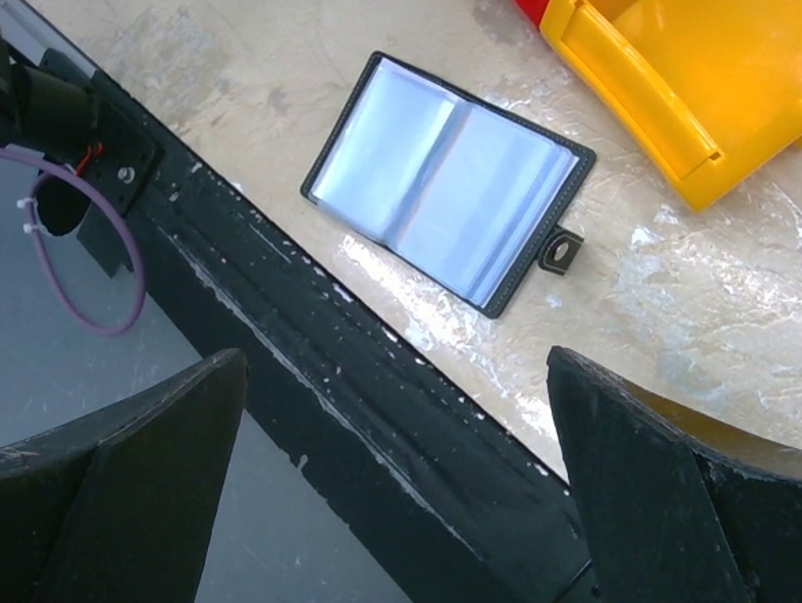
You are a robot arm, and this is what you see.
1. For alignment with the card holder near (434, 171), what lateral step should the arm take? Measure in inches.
Around 0.9 in to the right.
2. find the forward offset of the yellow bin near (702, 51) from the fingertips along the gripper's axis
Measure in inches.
Close to 6.7 in.
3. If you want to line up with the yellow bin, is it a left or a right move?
From what I can see, right.
